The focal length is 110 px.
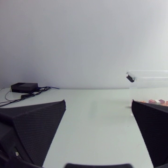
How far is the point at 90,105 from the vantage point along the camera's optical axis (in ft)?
1.812

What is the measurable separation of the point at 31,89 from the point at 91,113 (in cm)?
53.0

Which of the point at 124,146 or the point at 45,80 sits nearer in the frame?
the point at 124,146

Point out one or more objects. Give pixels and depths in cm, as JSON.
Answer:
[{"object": "container", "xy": [158, 81], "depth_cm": 31.6}]

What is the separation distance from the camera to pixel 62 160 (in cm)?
22.4

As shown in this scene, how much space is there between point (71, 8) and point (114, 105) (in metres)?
0.770

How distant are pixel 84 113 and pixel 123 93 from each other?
355mm

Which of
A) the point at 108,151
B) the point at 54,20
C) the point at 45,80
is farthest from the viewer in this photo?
the point at 45,80

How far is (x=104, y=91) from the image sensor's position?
0.750 meters

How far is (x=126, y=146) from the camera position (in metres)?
0.254

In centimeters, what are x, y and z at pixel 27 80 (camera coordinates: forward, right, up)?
(90.6, -53.7, 2.8)

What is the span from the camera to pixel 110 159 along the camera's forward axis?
220mm

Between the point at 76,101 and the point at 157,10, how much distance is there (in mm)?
949

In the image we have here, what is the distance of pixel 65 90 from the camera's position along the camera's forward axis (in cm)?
82.3

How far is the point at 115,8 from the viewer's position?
2.059 ft

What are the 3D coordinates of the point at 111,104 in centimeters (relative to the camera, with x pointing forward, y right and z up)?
(54.4, 14.3, -11.0)

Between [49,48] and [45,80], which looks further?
[45,80]

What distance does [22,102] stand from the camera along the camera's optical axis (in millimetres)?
598
